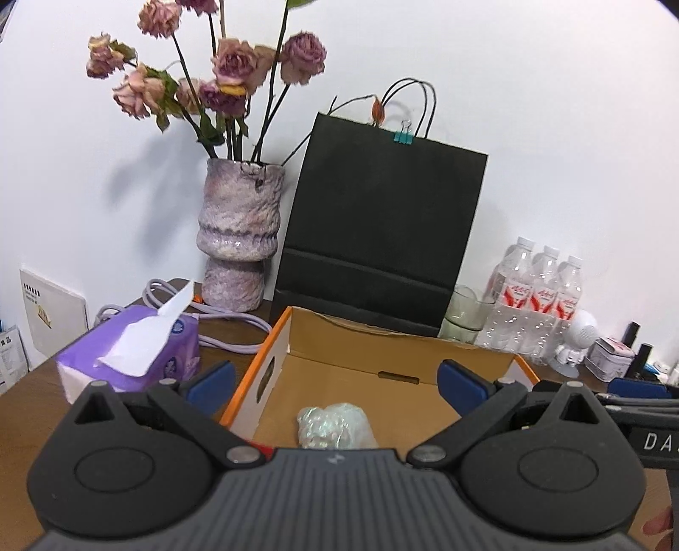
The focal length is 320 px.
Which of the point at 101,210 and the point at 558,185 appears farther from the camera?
the point at 101,210

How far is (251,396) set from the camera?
0.254 metres

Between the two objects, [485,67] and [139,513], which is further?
[485,67]

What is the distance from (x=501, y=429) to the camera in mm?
74

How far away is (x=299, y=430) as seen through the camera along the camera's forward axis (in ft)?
0.842

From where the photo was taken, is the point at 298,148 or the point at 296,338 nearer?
the point at 296,338

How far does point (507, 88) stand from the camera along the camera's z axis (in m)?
0.434

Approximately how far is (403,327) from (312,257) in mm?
169

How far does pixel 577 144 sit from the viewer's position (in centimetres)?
44.3

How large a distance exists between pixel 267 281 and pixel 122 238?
386 millimetres

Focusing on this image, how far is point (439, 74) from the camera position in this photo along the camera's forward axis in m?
0.446

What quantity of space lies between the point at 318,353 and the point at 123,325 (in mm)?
250

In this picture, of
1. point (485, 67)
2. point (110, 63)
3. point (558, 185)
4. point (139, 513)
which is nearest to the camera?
point (139, 513)

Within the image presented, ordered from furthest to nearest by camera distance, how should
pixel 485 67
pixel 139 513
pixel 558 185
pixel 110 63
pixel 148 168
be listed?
pixel 148 168, pixel 558 185, pixel 485 67, pixel 110 63, pixel 139 513

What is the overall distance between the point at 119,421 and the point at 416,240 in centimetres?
41.7

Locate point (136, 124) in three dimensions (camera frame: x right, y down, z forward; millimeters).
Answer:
(-438, -349, 525)

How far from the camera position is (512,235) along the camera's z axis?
52.0cm

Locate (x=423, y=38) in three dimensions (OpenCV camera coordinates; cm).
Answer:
(15.5, -44.1, 42.4)

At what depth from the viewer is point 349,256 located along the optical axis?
451 millimetres

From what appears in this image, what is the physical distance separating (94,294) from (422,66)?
924mm

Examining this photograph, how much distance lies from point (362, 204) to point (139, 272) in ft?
1.747

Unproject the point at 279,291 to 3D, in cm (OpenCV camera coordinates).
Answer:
(-8.5, 1.1, 46.7)

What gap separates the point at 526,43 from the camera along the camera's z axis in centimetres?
39.3
